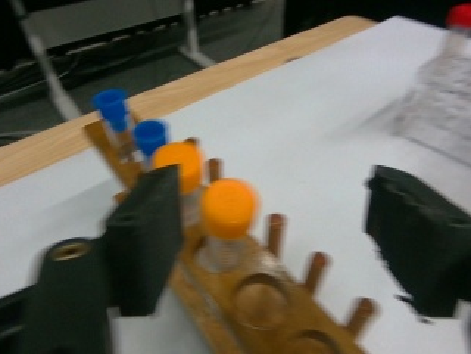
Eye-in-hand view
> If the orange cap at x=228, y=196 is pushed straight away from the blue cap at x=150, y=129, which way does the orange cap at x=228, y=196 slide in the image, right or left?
right
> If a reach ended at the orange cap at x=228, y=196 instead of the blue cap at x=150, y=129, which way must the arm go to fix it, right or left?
left
